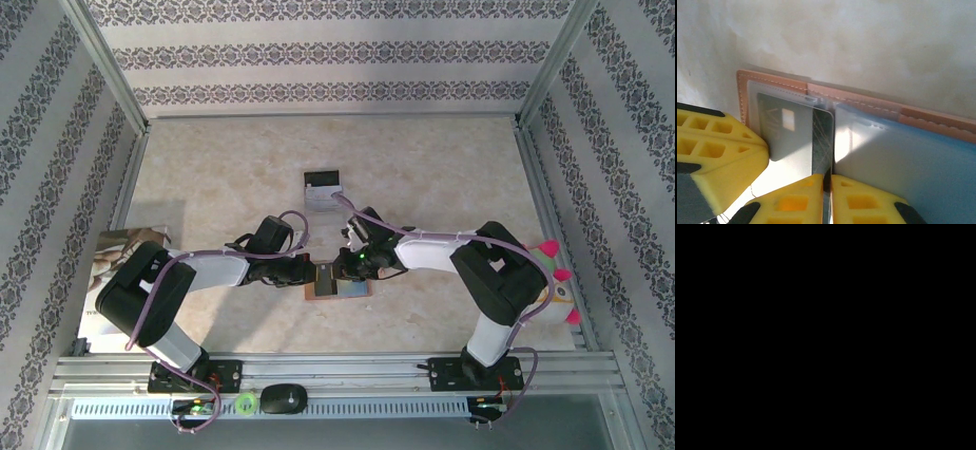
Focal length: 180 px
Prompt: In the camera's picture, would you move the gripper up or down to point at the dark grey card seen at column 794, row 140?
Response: To point right at the dark grey card seen at column 794, row 140, the image-frame shift for the gripper is up.

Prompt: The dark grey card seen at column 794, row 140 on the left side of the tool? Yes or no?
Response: Yes

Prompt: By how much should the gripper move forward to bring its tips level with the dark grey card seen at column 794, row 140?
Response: Ignoring sideways offset, the dark grey card seen at column 794, row 140 is ahead of the fingertips along the gripper's axis by 1.5 cm.

